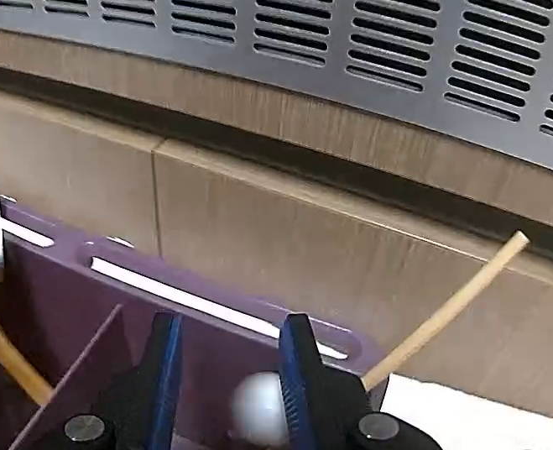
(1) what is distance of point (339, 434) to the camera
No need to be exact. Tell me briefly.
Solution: Measured from the camera, point (339, 434) is 3 in away.
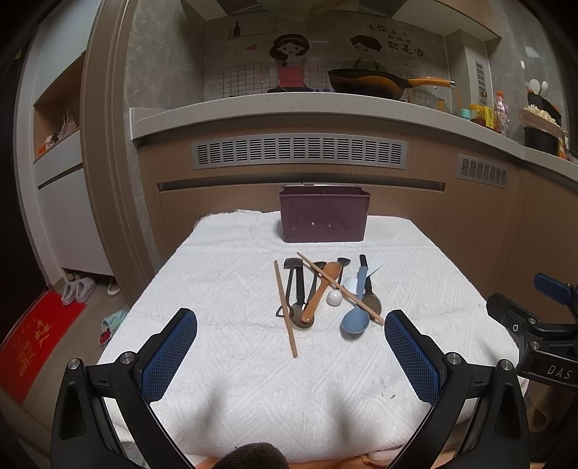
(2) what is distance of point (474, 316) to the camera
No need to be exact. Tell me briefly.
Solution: Measured from the camera, point (474, 316) is 10 in away.
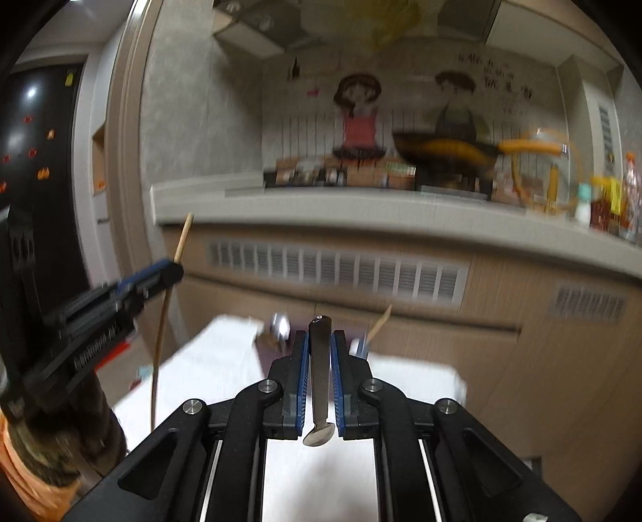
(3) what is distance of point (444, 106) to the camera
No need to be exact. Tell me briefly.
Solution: Measured from the camera, point (444, 106) is 27 in away.
